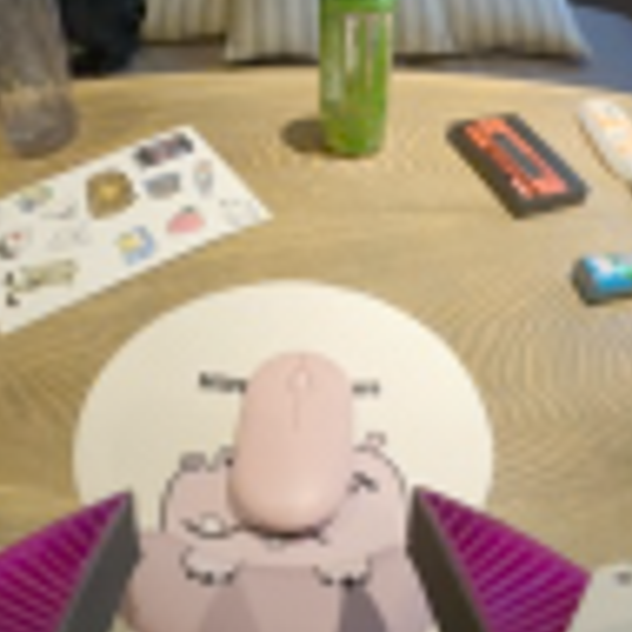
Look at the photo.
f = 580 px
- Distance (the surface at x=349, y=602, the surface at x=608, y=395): 0.203 metres.
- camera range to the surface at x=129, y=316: 0.365 metres.
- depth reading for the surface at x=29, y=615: 0.089 metres.
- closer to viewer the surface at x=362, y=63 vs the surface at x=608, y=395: The surface at x=608, y=395.
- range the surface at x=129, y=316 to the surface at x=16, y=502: 0.142 metres.
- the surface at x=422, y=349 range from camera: 0.348 metres.
